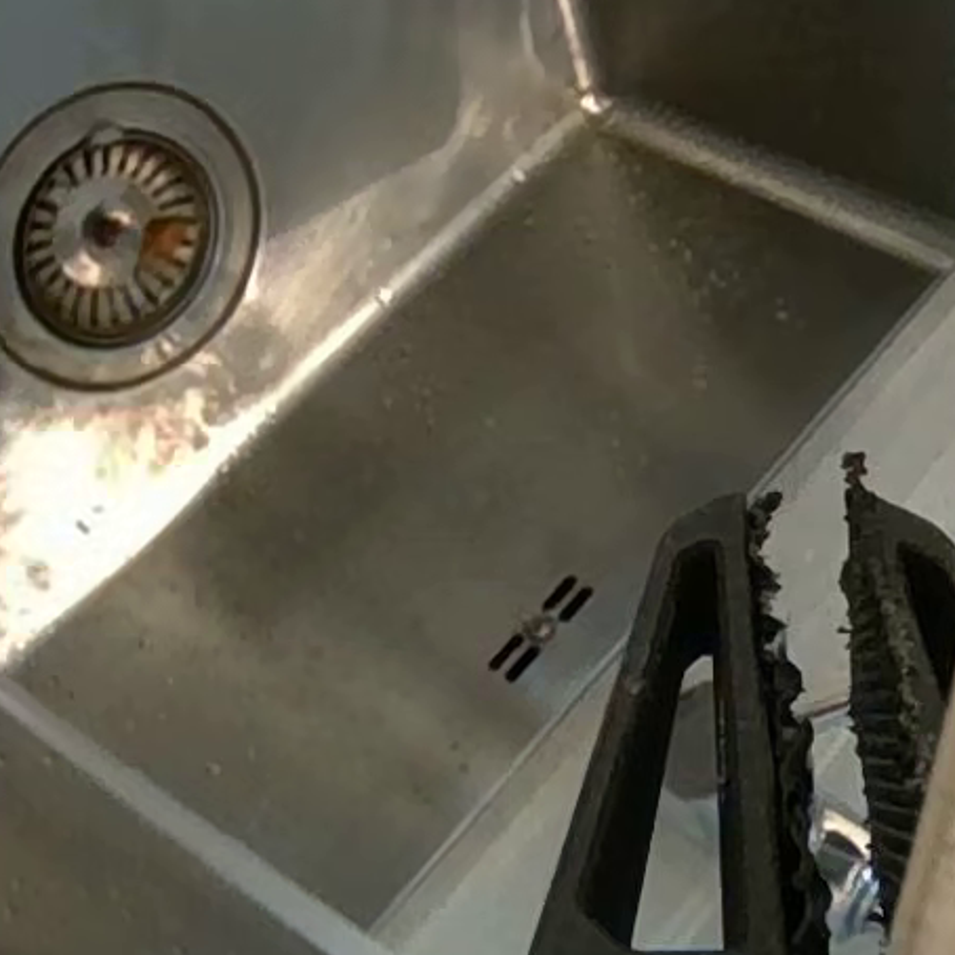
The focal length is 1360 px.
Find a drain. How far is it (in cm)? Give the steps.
Location: (114, 228)
Edges: (114, 85), (114, 385)
Span in the image = 385 − 85 = 300 px
Real span ≈ 11.2 cm
Distance from the camera = focal length × real span / span in the image = 1360 × 11.2 / 300 = 50.8 cm
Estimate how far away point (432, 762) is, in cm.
51.0
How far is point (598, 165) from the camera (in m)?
0.644
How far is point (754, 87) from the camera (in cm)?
59.5
